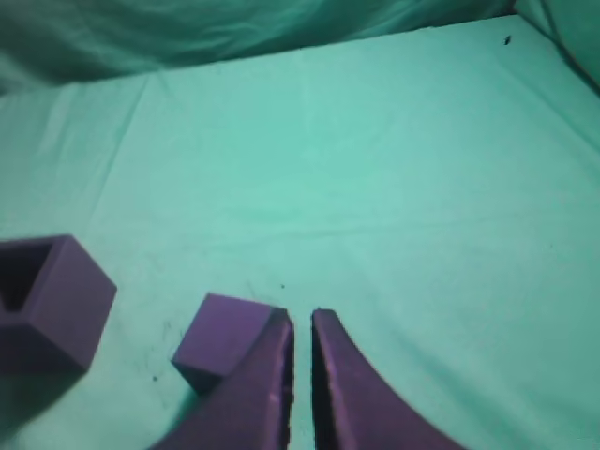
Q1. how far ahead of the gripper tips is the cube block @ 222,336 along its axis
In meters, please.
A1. roughly 0.142 meters

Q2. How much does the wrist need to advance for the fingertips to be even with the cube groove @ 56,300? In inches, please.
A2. roughly 7.1 inches

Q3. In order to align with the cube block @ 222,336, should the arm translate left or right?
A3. left

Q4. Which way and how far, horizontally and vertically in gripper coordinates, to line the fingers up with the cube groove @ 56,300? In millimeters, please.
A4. left by 170 millimeters; down by 125 millimeters

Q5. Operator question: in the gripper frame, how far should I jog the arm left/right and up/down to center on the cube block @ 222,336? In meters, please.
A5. left by 0.047 meters; down by 0.128 meters

